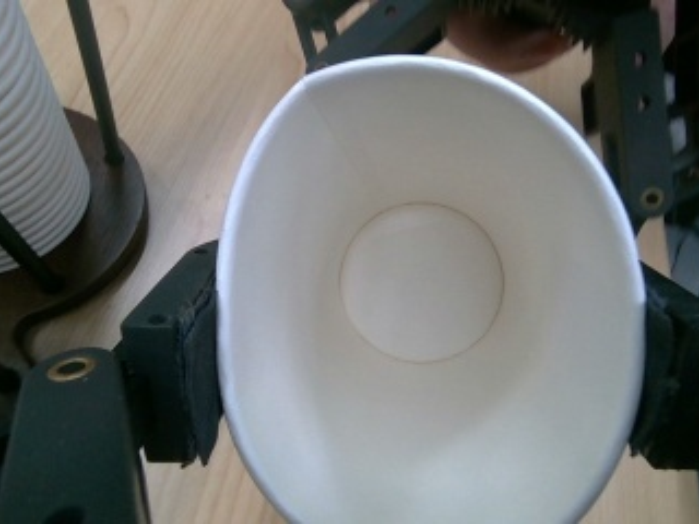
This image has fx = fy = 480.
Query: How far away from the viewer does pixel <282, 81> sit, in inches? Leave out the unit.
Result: 10.8
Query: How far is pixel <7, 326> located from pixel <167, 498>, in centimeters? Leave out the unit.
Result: 8.6
